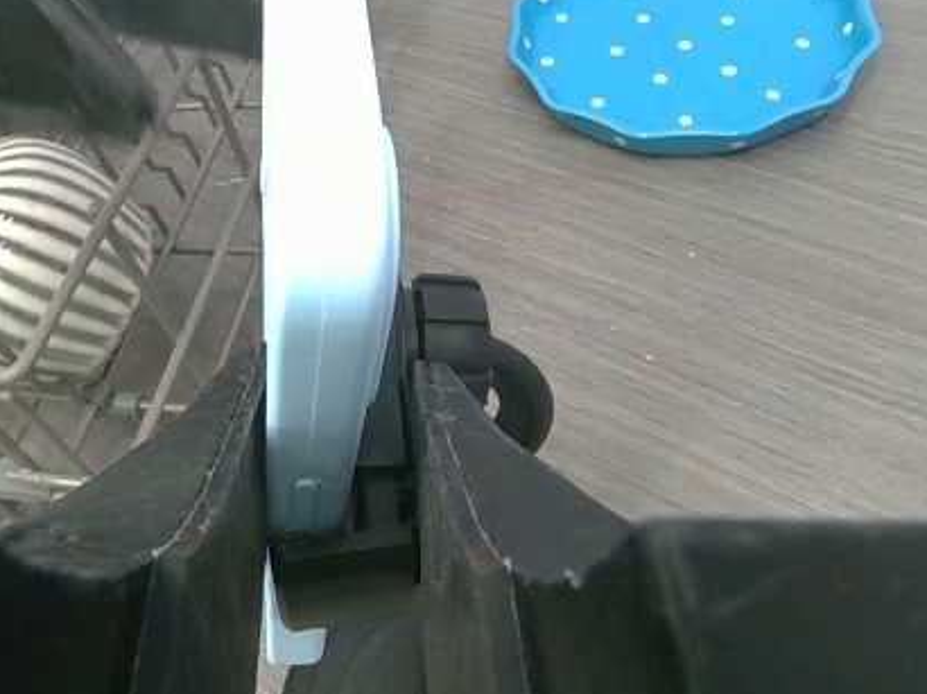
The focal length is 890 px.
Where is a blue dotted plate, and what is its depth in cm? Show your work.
Position in the image: (702, 39)
Edges: (512, 56), (877, 25)
Span in the image = sqrt((877 - 512)^2 + (56 - 25)^2) = 366 px
Real span: about 19.2 cm
Distance from the camera = focal length * real span / span in the image = 890 * 19.2 / 366 = 46.7 cm
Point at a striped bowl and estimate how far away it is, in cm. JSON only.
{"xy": [7, 218], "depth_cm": 32.3}
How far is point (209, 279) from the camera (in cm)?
43.7
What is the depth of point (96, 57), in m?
0.17
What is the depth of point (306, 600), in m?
0.12
